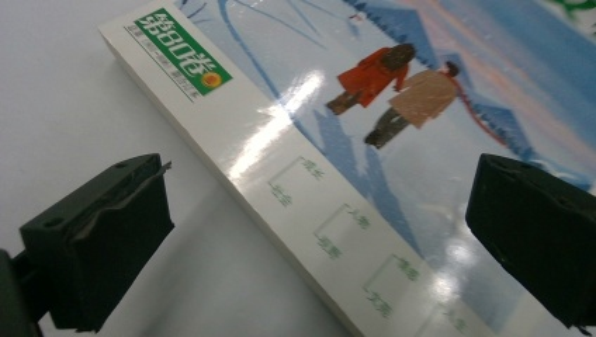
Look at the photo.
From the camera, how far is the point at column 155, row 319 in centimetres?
10.7
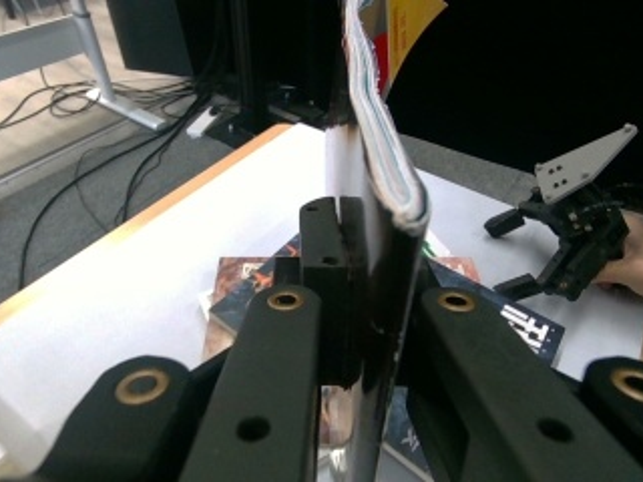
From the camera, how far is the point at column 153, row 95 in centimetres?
209.6
